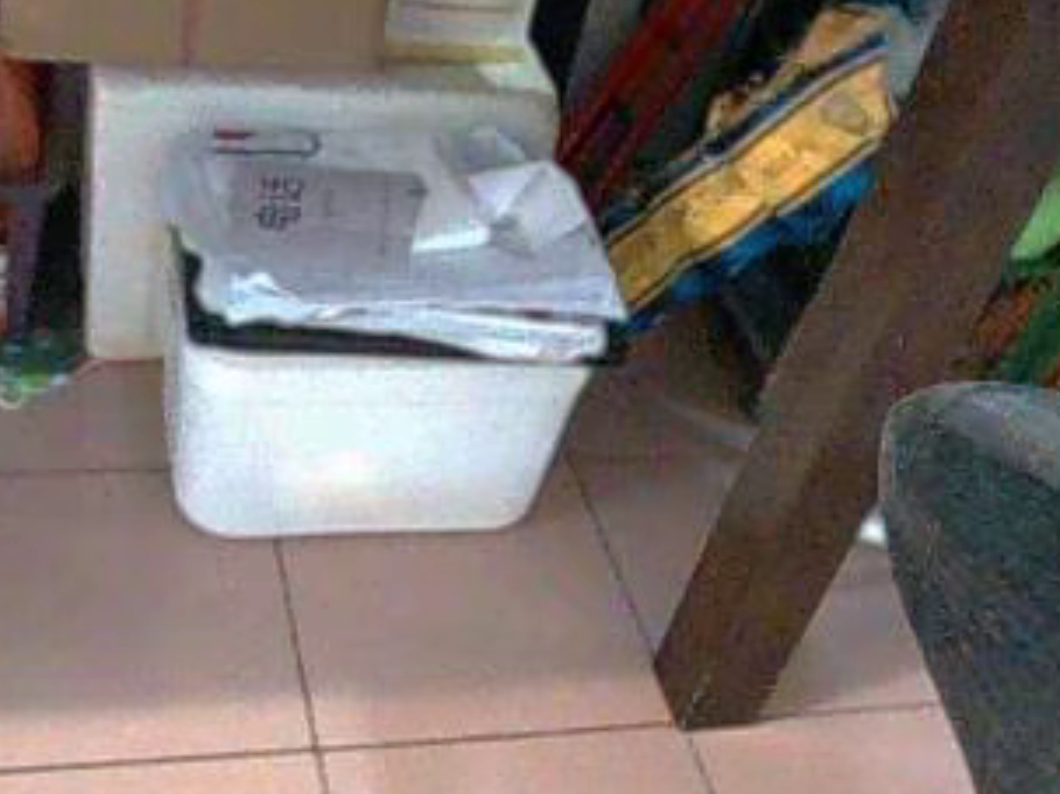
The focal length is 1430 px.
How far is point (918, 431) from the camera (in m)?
0.102
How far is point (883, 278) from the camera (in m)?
0.785
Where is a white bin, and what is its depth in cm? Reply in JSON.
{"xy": [295, 442], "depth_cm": 102.9}
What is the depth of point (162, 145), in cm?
107.6
